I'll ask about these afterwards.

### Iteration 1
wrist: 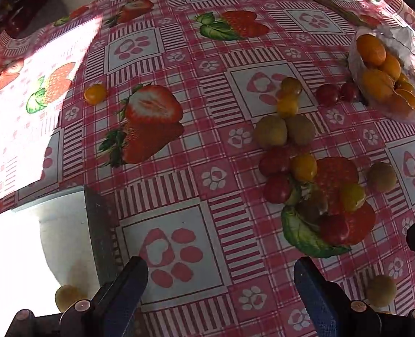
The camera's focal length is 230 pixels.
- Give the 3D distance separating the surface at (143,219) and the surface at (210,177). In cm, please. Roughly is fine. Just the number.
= 6
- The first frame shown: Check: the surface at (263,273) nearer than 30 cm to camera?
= yep

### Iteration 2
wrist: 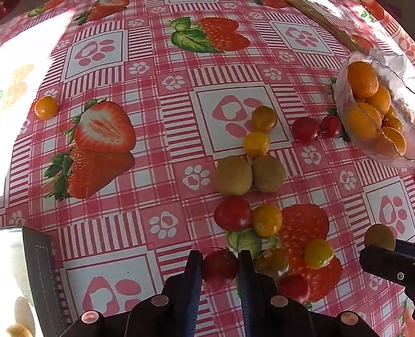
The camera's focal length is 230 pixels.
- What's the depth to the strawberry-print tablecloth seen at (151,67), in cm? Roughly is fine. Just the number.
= 20
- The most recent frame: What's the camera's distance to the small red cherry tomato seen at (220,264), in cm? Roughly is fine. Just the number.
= 11
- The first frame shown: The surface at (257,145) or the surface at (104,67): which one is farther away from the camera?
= surface at (104,67)

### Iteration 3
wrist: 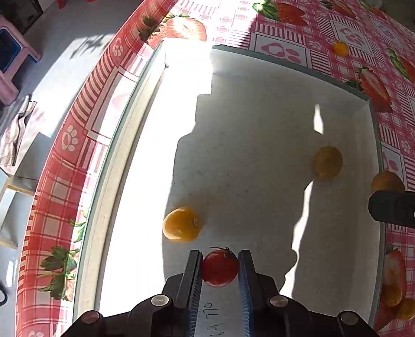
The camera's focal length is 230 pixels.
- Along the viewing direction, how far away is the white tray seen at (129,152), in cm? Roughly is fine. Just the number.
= 18
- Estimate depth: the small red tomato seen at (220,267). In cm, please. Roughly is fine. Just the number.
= 11
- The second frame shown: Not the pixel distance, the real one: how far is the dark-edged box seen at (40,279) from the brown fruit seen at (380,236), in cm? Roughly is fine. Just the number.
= 23
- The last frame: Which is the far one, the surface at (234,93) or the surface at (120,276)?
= surface at (234,93)

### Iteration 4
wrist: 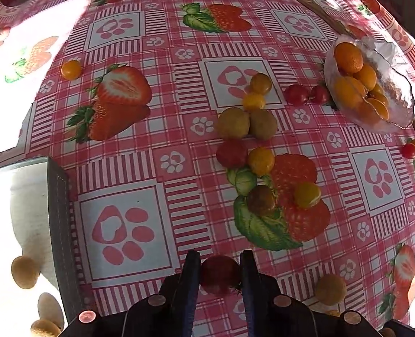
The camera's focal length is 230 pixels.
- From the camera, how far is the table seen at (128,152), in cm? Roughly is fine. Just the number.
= 18
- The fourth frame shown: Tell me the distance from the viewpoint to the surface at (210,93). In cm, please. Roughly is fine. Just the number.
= 21
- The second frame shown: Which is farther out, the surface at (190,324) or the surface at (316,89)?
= surface at (316,89)
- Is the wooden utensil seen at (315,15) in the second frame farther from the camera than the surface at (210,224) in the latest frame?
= yep
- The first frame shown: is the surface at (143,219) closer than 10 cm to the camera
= nope
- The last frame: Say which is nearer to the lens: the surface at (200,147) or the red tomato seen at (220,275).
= red tomato seen at (220,275)
